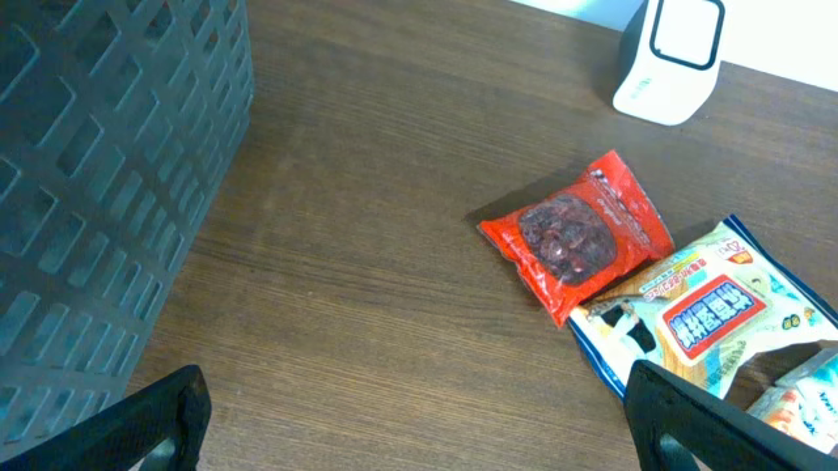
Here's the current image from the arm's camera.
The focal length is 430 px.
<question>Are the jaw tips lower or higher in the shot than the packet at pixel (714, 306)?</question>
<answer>lower</answer>
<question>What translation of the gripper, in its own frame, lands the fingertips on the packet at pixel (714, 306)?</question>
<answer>right by 10.4 in, down by 5.9 in, forward by 9.5 in</answer>
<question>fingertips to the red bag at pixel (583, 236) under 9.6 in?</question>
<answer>no</answer>
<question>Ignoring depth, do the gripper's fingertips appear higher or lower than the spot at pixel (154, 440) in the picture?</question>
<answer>higher</answer>
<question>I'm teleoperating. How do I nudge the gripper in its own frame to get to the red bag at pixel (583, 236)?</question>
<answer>right by 5.8 in, down by 3.8 in, forward by 10.8 in</answer>
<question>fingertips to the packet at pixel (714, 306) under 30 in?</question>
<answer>yes</answer>
